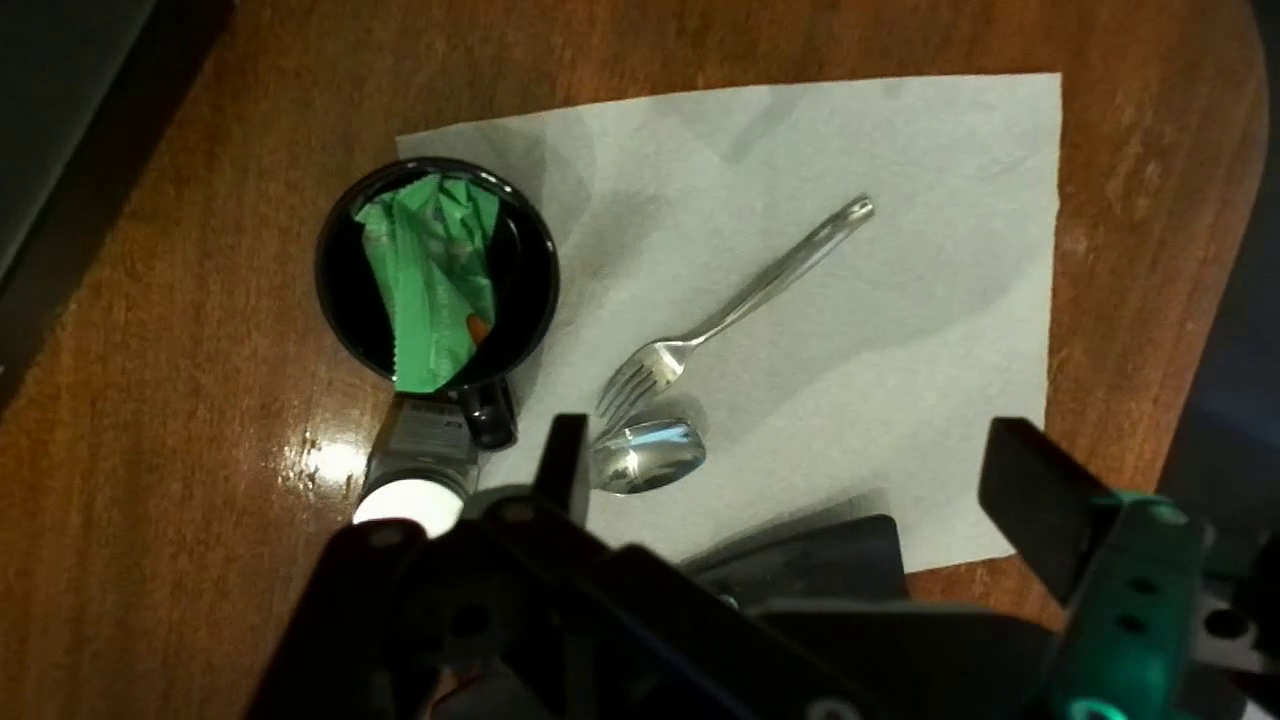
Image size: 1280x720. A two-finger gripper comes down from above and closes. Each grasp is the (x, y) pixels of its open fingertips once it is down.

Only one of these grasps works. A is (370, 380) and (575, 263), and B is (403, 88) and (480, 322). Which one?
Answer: A

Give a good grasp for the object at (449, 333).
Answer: [[314, 293], [558, 325]]

